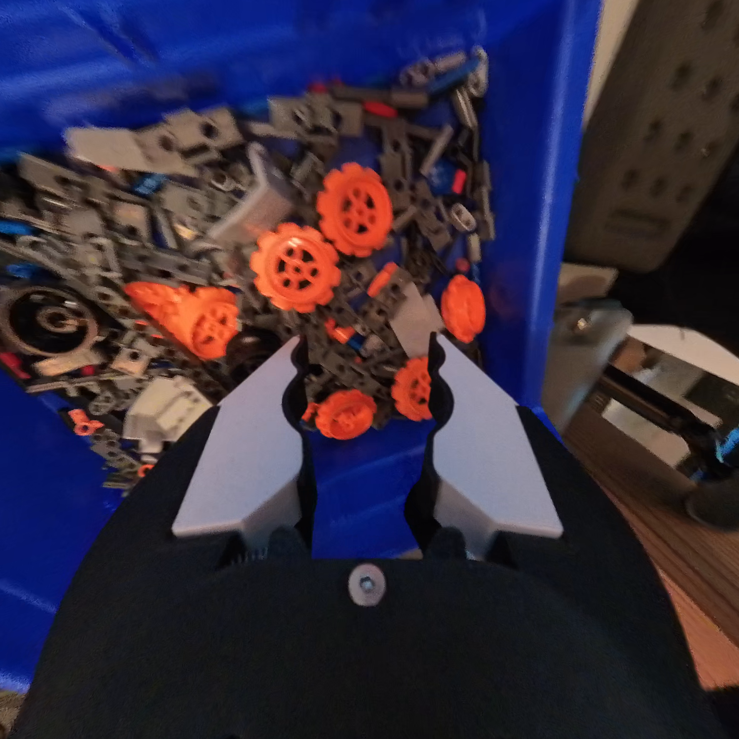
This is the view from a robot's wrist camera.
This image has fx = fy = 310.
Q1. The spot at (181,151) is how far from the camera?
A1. The camera is 12.2 cm from the spot at (181,151).

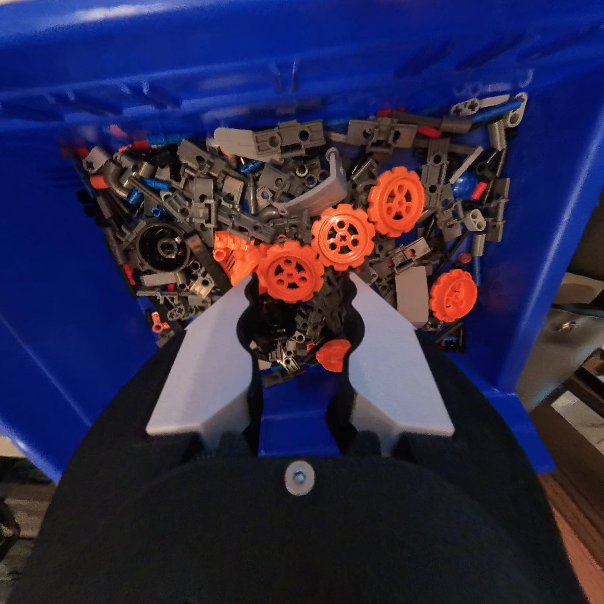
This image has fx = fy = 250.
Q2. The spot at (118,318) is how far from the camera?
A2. The camera is 17.5 cm from the spot at (118,318).

